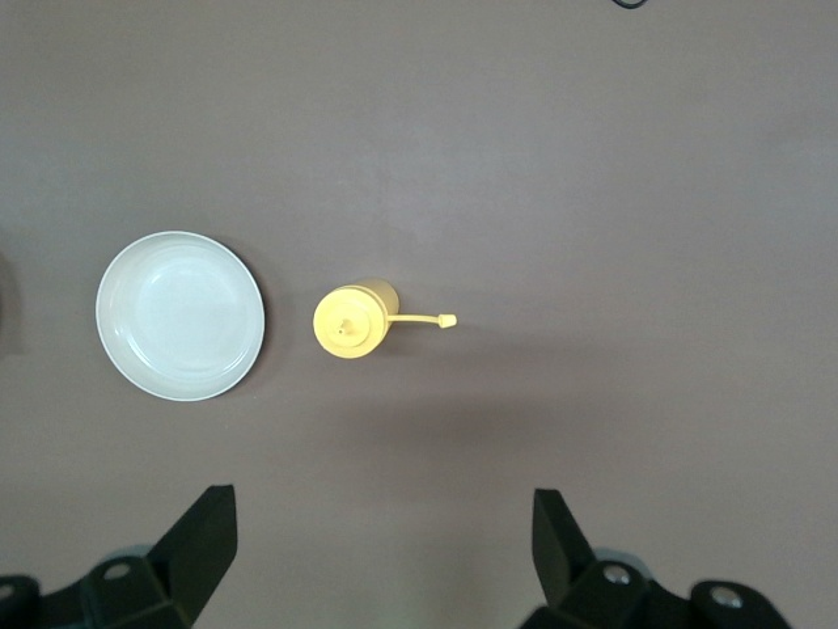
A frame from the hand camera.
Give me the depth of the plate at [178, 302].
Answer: 604mm
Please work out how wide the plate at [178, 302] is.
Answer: 199mm
